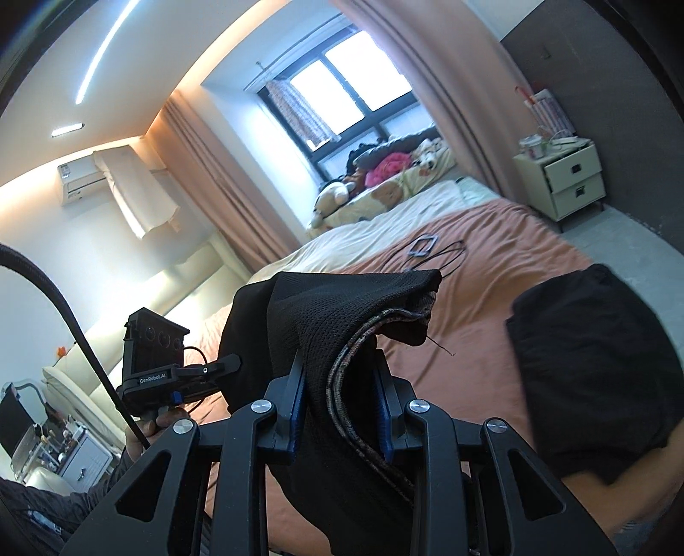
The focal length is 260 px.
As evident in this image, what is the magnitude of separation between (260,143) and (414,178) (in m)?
1.204

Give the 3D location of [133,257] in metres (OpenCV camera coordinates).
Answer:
(-1.367, -0.244, 1.435)

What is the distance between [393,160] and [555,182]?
3.605 ft

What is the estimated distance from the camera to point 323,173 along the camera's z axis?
7.776 ft

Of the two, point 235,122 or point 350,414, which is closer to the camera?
point 350,414

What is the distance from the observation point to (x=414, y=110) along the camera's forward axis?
1.963 metres

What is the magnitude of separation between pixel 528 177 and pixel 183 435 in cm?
147.4

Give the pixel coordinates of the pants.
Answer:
[325, 316]

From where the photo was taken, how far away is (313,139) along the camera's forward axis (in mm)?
1929

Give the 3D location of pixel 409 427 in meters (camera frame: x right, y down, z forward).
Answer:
(0.021, 0.040, 0.073)

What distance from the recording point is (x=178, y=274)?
1720 millimetres

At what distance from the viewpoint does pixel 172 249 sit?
5.608 ft

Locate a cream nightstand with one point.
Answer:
[569, 179]

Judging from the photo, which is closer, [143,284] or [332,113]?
[143,284]

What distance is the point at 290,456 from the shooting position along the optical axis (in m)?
0.065

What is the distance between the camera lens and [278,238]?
6.541 ft

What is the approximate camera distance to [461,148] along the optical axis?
1.255m

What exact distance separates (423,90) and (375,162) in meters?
0.693

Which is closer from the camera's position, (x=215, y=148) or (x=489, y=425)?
(x=489, y=425)
